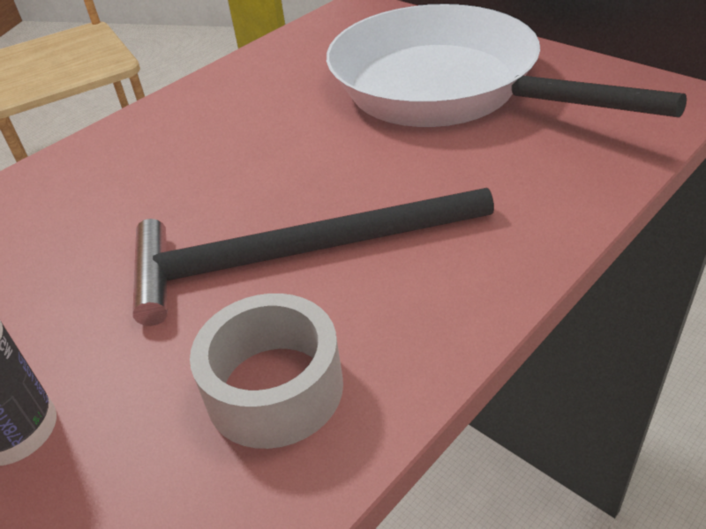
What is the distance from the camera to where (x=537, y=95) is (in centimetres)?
70.9

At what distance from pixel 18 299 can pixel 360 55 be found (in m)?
0.49

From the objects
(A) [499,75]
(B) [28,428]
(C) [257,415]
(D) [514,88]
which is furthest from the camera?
(A) [499,75]

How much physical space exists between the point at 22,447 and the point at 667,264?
81.2 cm

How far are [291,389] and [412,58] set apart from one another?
21.54 inches

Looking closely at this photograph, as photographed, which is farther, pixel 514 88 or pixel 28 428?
pixel 514 88

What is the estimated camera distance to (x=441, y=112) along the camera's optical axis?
0.72 metres

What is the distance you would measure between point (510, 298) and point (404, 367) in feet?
0.36

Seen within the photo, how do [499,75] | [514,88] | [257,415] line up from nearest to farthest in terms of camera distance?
[257,415]
[514,88]
[499,75]

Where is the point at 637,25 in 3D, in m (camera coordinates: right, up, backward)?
(0.323, 0.272, -0.787)

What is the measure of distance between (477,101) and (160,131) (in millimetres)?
358

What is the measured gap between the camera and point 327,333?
47.7 cm

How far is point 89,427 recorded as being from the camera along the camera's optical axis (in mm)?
496

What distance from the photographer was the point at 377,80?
82.8 cm

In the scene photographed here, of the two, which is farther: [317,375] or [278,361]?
[278,361]

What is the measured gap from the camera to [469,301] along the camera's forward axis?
555mm

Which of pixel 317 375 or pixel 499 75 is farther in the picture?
pixel 499 75

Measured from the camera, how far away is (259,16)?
2177mm

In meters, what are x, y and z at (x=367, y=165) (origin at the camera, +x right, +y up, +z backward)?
(0.015, 0.101, -0.707)

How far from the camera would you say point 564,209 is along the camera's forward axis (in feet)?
2.06

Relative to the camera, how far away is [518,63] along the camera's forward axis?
0.80 m

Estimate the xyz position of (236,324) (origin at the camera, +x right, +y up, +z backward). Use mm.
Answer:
(-85, -43, -503)

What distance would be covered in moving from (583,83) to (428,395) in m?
0.37
